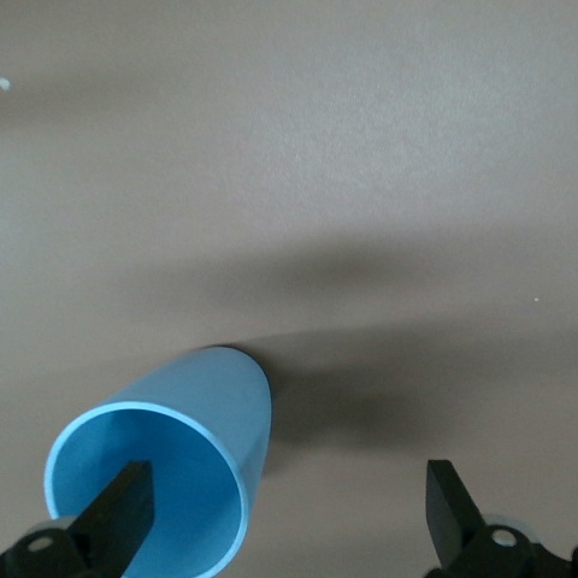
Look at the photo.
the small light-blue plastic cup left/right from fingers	left 3.5 cm
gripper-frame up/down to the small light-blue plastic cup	up 1.7 cm
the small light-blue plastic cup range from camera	16.7 cm
